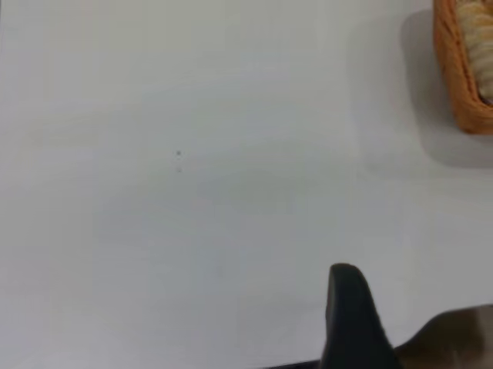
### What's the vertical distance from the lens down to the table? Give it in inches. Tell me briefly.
It's 17.8in up.

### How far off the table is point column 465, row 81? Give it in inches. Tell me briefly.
Its height is 3.7in.

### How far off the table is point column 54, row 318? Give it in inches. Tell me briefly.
It's 0.0in up.

